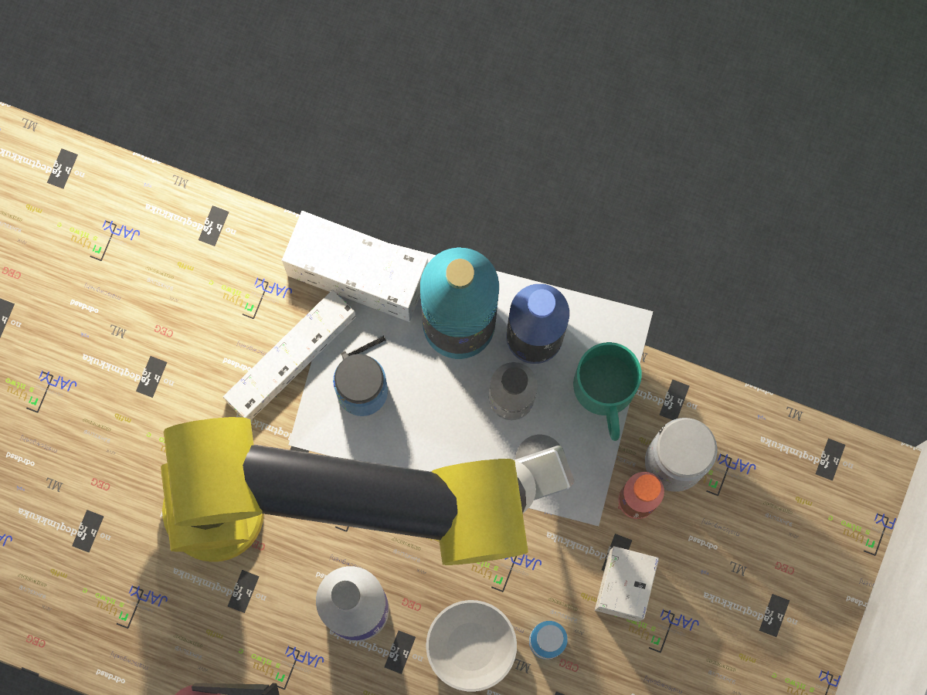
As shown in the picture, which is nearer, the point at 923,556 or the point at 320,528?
the point at 923,556

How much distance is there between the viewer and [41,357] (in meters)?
2.733

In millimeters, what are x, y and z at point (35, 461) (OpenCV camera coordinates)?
(-511, 136, 2712)

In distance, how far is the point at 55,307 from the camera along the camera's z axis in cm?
274.3

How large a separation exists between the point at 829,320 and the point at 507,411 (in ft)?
3.723

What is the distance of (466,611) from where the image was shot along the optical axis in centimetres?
266.8

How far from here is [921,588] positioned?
238.1 centimetres

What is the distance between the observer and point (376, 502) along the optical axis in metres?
2.311

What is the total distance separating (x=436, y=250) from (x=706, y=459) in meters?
1.173

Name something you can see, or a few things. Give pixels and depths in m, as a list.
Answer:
- bottle [459, 302]: 2.473 m

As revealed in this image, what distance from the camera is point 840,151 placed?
12.120ft

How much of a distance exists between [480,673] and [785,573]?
381 millimetres

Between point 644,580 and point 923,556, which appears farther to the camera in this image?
point 644,580

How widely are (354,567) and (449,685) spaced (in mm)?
222

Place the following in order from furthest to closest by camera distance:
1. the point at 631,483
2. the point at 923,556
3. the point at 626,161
1. the point at 626,161
2. the point at 631,483
3. the point at 923,556

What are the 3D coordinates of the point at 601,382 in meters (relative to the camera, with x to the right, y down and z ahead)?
(0.166, 0.042, 2.727)

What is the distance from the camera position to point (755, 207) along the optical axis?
3678 millimetres

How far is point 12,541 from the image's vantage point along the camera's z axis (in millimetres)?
2696
